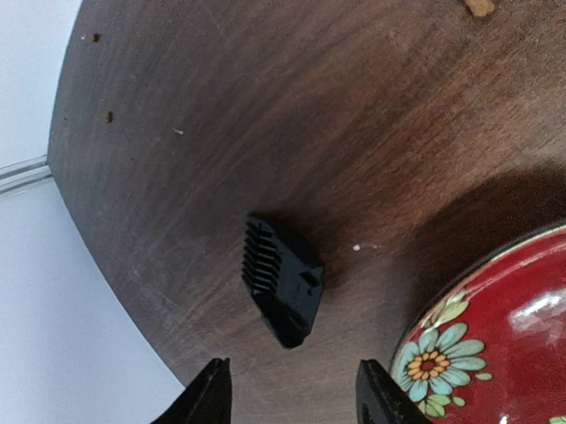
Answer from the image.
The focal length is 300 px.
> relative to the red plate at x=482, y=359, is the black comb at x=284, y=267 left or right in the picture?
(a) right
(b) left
b
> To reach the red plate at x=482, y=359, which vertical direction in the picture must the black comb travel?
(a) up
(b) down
b
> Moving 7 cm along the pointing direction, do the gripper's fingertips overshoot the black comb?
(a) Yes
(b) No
a
